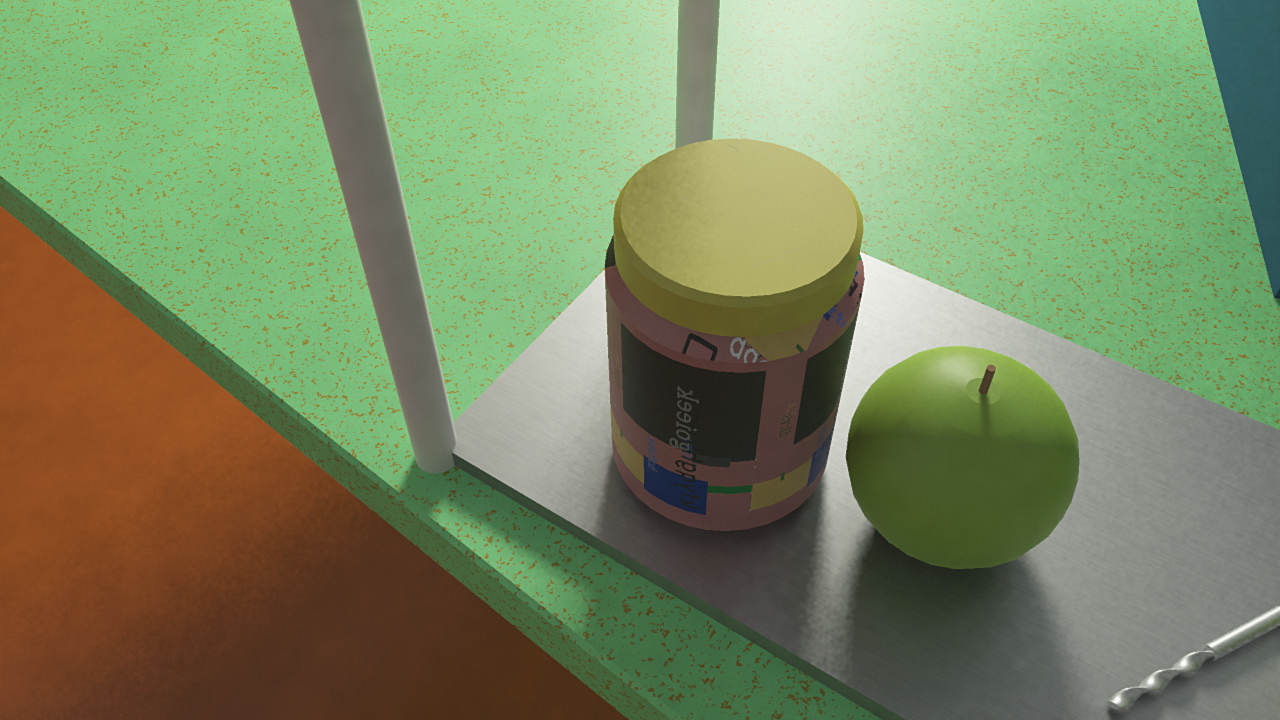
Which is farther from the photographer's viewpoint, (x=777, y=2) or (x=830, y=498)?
(x=777, y=2)

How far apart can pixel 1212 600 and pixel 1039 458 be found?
8.7cm

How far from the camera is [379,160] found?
0.922 ft

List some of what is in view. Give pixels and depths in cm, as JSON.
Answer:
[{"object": "jar", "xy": [730, 329], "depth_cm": 28.2}]

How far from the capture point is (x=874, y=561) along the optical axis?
349mm

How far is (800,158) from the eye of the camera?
12.26 inches

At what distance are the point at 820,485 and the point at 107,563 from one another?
907mm

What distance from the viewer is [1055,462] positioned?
0.309 metres

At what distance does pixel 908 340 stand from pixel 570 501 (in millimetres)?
143

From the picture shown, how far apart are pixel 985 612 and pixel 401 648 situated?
0.755 m

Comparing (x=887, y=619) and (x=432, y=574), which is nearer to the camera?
(x=887, y=619)

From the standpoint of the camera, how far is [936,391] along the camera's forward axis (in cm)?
31.5

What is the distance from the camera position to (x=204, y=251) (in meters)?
0.457

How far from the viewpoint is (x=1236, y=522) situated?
35.7 centimetres

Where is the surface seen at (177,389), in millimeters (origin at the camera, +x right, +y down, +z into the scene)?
(-505, 32, 1196)

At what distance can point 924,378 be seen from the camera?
0.320 meters

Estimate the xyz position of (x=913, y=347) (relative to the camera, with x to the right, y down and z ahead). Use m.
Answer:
(0.102, -0.005, 0.408)

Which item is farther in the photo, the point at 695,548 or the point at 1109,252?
the point at 1109,252
